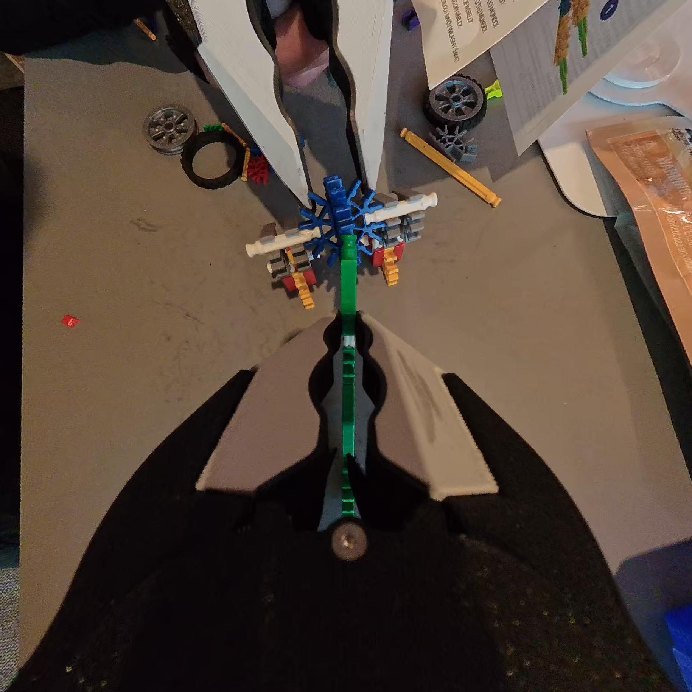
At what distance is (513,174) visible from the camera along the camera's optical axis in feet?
0.70

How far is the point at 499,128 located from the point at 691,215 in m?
0.13

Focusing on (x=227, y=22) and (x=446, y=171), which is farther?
(x=446, y=171)

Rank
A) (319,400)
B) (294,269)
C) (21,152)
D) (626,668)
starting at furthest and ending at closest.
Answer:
1. (21,152)
2. (294,269)
3. (319,400)
4. (626,668)

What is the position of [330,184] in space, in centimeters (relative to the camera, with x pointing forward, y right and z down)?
(12.8, -0.7, -6.7)

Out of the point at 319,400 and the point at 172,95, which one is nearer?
the point at 319,400

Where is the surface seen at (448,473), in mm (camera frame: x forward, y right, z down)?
(66, 23, 28)

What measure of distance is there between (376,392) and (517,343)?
12.9 centimetres

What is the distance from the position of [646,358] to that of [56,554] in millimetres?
365

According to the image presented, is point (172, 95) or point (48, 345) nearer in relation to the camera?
point (48, 345)

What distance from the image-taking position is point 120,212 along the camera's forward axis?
0.22 meters

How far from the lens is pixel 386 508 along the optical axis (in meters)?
0.17

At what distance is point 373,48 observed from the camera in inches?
4.50

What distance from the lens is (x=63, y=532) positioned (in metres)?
0.18

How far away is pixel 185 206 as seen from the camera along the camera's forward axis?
0.22 meters

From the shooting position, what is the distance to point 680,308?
0.545 ft

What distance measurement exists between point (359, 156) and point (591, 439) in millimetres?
197

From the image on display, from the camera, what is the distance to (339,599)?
45 millimetres

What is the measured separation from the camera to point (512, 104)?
0.596 ft

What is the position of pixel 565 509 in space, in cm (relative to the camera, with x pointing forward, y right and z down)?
(5.9, 4.3, 3.2)

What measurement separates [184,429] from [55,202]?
0.845ft

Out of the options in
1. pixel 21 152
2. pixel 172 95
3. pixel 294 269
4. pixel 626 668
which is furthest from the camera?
pixel 21 152

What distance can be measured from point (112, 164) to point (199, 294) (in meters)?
0.13
